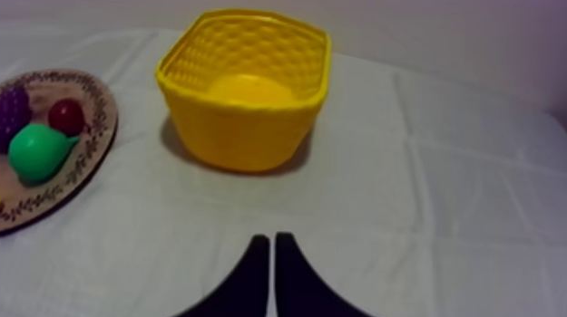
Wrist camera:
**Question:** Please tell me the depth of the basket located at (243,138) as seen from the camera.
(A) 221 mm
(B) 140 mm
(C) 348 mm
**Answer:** (C)

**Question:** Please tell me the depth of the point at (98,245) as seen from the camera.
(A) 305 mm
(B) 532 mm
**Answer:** (A)

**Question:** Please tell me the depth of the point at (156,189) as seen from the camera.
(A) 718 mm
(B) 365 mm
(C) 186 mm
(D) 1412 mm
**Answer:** (B)

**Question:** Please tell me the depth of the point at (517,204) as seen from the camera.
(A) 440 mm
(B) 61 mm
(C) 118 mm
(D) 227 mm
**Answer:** (A)

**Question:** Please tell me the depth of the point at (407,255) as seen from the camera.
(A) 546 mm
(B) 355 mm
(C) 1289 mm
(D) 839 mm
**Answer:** (B)

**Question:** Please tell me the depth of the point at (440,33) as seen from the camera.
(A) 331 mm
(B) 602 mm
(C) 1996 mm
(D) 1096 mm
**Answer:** (B)

